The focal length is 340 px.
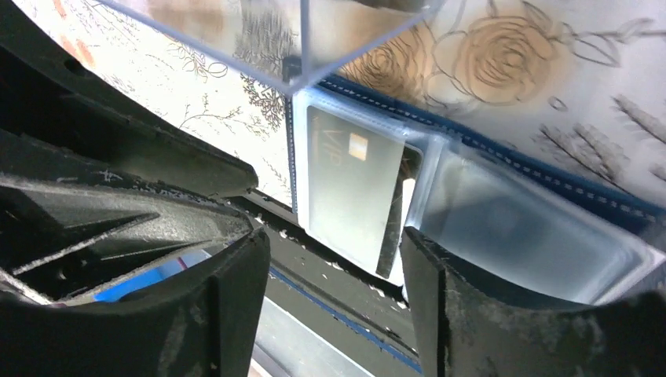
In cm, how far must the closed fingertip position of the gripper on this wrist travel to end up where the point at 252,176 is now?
4.5

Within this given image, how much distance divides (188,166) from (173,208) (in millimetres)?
30

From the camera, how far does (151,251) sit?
13.7cm

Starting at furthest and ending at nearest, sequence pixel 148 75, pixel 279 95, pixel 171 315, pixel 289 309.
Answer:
pixel 289 309, pixel 148 75, pixel 279 95, pixel 171 315

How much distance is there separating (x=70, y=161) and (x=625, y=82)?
162 millimetres

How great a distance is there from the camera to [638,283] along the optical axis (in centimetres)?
10.9

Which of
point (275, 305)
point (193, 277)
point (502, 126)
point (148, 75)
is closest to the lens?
point (193, 277)

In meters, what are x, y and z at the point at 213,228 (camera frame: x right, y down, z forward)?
(-0.048, 0.014, 0.132)

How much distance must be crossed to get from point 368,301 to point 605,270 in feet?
0.470

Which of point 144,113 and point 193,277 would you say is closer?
point 193,277

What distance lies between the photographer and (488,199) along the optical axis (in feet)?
0.410

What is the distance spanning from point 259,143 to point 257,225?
0.281 feet

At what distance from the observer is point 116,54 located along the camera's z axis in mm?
269

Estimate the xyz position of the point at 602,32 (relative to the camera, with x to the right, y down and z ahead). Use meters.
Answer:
(0.066, -0.039, 0.083)

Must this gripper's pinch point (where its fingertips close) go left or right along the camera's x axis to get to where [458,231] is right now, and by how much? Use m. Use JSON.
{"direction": "right", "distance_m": 0.051}

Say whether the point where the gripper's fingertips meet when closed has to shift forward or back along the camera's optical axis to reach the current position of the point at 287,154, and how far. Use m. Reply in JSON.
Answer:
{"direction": "forward", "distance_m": 0.045}

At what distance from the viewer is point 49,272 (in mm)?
126

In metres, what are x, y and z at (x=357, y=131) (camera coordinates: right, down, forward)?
(0.009, -0.025, 0.140)

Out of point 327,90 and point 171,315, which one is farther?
point 327,90

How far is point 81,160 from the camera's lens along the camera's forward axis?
11.1cm

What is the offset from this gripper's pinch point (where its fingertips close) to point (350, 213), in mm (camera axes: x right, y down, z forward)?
(8, -8, 21)

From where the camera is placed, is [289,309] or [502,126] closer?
[502,126]

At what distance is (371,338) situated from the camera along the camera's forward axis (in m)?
0.252

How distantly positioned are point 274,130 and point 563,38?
0.457 ft

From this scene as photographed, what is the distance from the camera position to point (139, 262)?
136 millimetres

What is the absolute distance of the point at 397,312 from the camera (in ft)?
0.701

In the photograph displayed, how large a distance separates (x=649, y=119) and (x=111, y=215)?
16.6 centimetres
